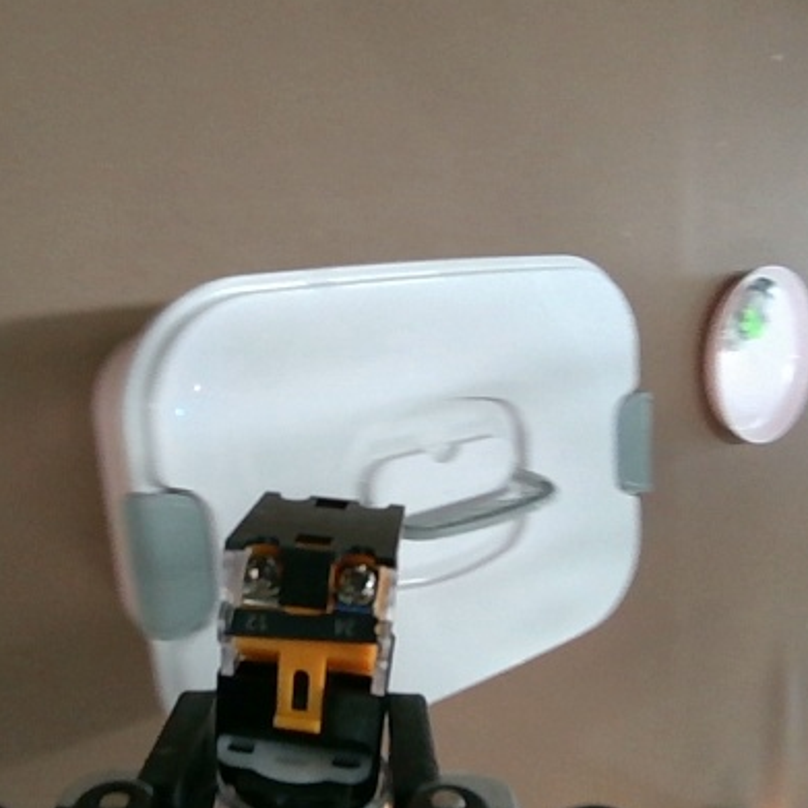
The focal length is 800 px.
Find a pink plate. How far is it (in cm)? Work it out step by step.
Position in the image: (763, 325)
Opposite edges: (761, 267), (761, 443)
Size in the image = 443 - 267 = 176 px
Real size ≈ 18.4 cm
Distance from the camera = focal length * real size / size in the image = 800 * 18.4 / 176 = 83.6 cm
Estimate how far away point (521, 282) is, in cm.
44.2
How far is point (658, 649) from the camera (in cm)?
82.0
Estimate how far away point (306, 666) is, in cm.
13.2
